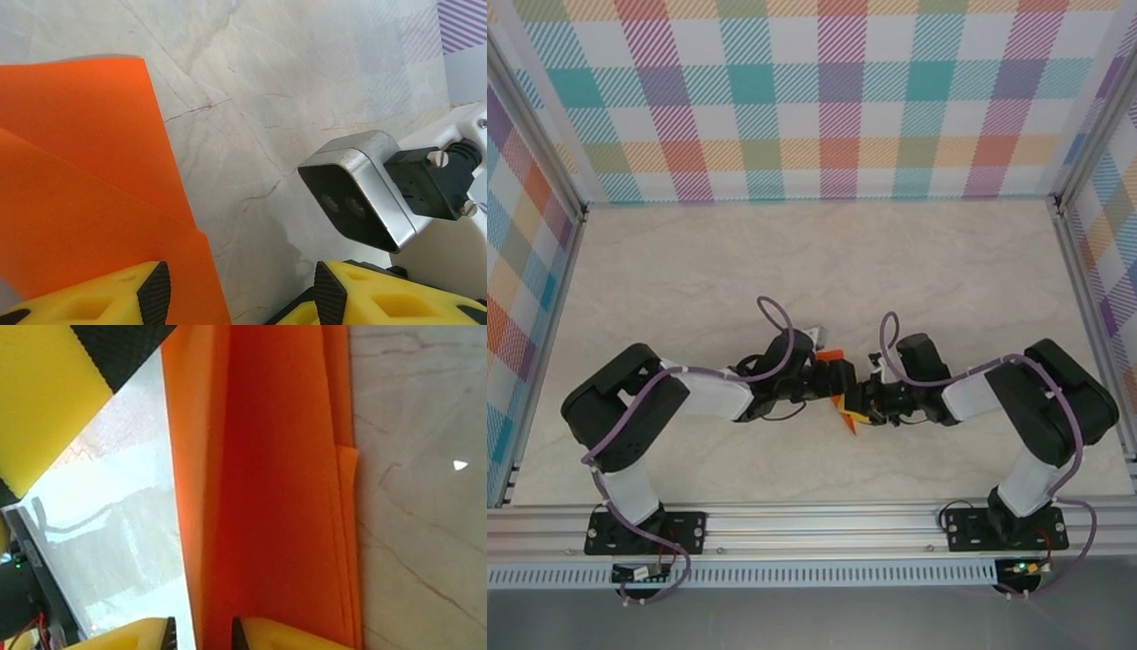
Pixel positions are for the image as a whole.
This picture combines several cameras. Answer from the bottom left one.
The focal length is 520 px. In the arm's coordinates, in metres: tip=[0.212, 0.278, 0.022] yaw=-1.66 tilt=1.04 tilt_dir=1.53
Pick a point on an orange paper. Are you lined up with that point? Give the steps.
Orange paper: pixel (269, 328)
Spot straight below the gripper: (212, 639)
Error right in the image ~ -0.002 m
Error up in the image ~ 0.055 m
Image right, in the arm's axes = (cos(yaw), sin(yaw)) = (cos(-1.66), sin(-1.66)) = (-0.089, -0.996)
Image up, in the arm's axes = (-sin(yaw), cos(yaw)) = (0.996, -0.089)
Move = error right * image right + error up * image up = -0.002 * (-0.089, -0.996) + 0.055 * (0.996, -0.089) = (0.055, -0.003) m
New position = tip + move = (0.212, 0.278) + (0.055, -0.003) = (0.267, 0.275) m
Distance to move = sqrt(0.055**2 + (-0.003)**2) = 0.055 m
Lined up (within 0.02 m)? 0.055 >= 0.02, so no
